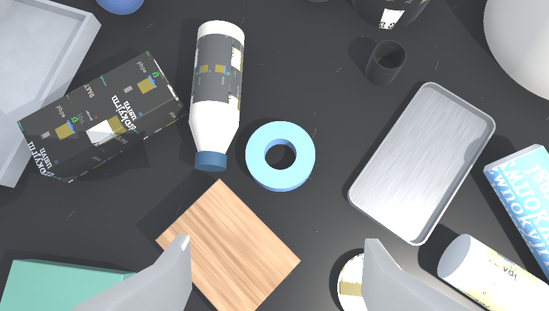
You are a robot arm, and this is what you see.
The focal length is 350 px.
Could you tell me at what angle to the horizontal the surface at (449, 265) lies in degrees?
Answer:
90
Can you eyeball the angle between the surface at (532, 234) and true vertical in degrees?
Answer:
12
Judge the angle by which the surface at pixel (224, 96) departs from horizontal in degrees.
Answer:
30
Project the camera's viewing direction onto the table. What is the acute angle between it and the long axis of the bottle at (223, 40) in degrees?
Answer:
6
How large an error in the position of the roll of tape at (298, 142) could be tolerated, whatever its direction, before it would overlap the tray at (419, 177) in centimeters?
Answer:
4.1
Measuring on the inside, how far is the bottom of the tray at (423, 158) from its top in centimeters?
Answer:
0.9
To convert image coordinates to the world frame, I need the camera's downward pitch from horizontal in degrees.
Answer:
75
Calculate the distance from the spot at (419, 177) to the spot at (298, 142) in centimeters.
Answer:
12.8
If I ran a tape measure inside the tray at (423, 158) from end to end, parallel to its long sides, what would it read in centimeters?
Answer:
15.5
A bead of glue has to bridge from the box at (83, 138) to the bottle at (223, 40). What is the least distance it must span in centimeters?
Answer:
0.9
